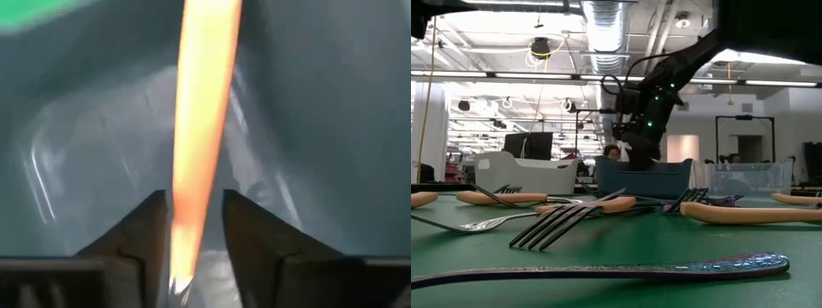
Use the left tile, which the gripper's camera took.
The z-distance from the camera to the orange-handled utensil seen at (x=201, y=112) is 9.1 centimeters.
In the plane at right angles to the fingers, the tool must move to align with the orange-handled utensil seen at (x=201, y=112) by 0.1 centimeters to the right and 3.7 centimeters up.
